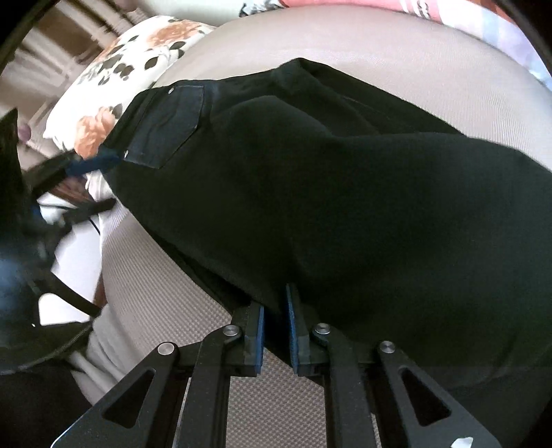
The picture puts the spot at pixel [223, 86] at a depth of 19.8 centimetres.
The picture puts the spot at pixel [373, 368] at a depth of 6.0 centimetres.
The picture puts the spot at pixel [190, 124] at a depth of 18.5 centimetres.
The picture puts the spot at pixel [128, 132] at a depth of 23.5 centimetres.
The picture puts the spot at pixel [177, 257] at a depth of 16.5 centimetres.
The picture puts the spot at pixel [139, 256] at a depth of 19.5 centimetres.
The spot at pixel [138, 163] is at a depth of 21.0 centimetres.
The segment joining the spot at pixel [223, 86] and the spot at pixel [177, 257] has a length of 19.5 centimetres.
